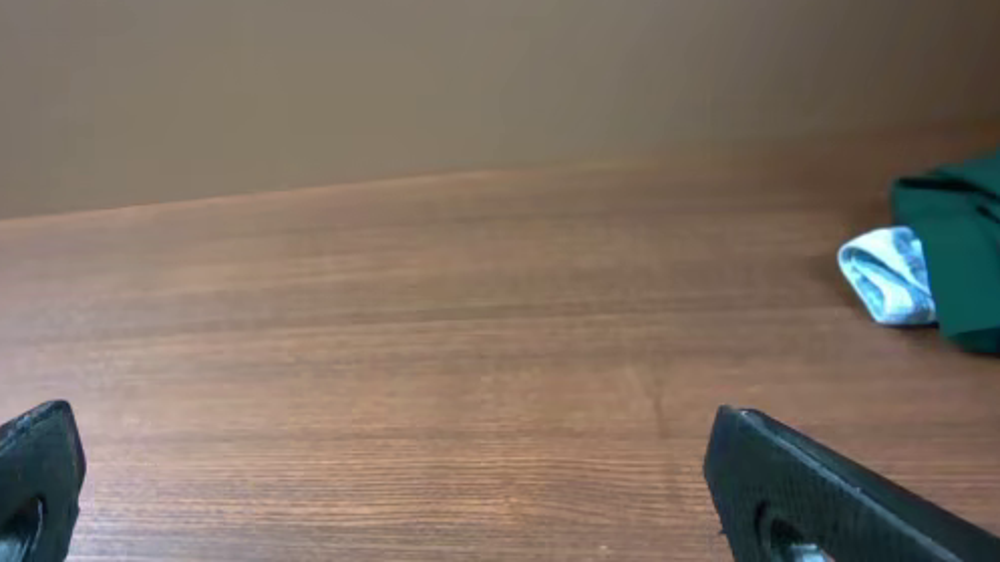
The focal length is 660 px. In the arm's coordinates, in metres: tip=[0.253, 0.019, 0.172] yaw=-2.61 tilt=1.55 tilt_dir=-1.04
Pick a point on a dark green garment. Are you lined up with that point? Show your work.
Dark green garment: pixel (976, 206)
Where the gripper would land if lowered vertically: below the image
Error right in the image ≈ 0.295 m
Error up in the image ≈ 0.251 m
Image right, in the arm's axes = (cos(yaw), sin(yaw)) = (cos(-2.61), sin(-2.61)) = (-0.862, -0.507)
Image up, in the arm's axes = (-sin(yaw), cos(yaw)) = (0.507, -0.862)
Move = error right × image right + error up × image up = 0.295 × (-0.862, -0.507) + 0.251 × (0.507, -0.862) = (-0.127, -0.366) m
Target = tip + move = (0.253, 0.019) + (-0.127, -0.366) = (0.126, -0.347) m
Length of the move = √((-0.127)² + (-0.366)²) = 0.387 m
Lined up (within 0.02 m)? 0.387 ≥ 0.02, so no
